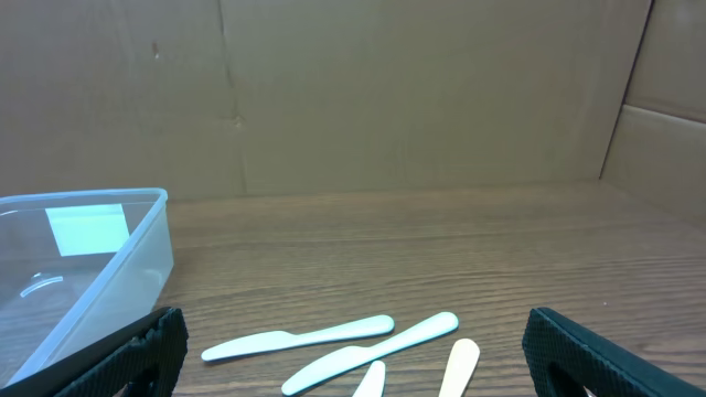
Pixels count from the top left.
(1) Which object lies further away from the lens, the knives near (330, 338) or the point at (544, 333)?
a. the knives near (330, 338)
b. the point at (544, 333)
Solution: a. the knives near (330, 338)
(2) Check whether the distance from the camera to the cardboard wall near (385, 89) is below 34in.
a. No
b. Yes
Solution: b. Yes
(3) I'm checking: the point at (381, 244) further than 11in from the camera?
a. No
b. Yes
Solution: b. Yes
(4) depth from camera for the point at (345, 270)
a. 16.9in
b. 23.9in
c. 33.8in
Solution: a. 16.9in
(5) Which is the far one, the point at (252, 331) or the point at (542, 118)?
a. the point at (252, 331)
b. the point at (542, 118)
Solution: b. the point at (542, 118)
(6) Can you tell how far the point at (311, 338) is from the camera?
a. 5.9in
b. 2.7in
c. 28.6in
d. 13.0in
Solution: d. 13.0in
